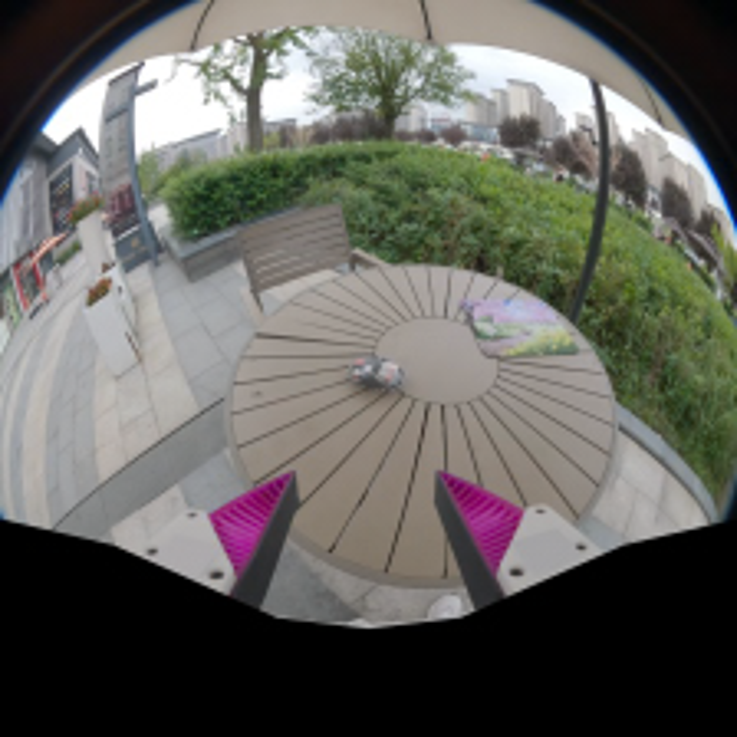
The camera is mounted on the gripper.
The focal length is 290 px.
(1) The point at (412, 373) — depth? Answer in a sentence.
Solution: The point at (412, 373) appears at a camera distance of 21.1 inches.
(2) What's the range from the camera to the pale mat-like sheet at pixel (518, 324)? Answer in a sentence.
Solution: The pale mat-like sheet at pixel (518, 324) sits 24.9 inches from the camera.
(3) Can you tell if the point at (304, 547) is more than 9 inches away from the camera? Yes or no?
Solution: yes
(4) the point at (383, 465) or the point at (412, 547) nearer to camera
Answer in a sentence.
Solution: For the point at (383, 465) versus the point at (412, 547), closer to the camera is the point at (412, 547).
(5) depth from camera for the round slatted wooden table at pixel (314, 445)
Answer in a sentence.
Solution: The camera is separated from the round slatted wooden table at pixel (314, 445) by 17.0 inches.
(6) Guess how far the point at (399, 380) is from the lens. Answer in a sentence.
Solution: From the viewpoint of this photo, the point at (399, 380) is 19.8 inches away.
